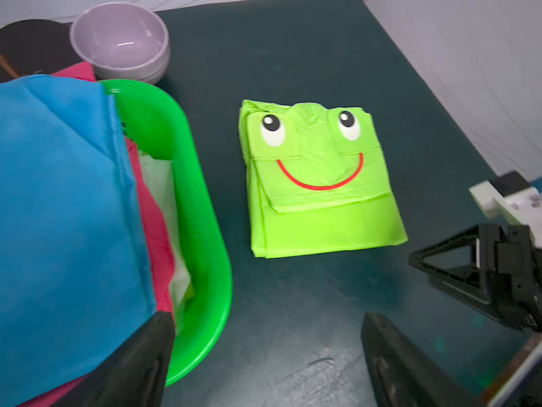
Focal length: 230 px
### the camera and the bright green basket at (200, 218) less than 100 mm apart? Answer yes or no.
no

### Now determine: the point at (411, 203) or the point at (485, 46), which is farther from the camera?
the point at (485, 46)

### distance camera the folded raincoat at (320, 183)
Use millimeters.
roughly 324 mm

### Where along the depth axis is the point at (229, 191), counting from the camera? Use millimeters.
roughly 315 mm

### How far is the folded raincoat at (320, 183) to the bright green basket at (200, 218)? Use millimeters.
roughly 183 mm

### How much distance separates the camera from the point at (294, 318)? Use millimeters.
roughly 282 mm

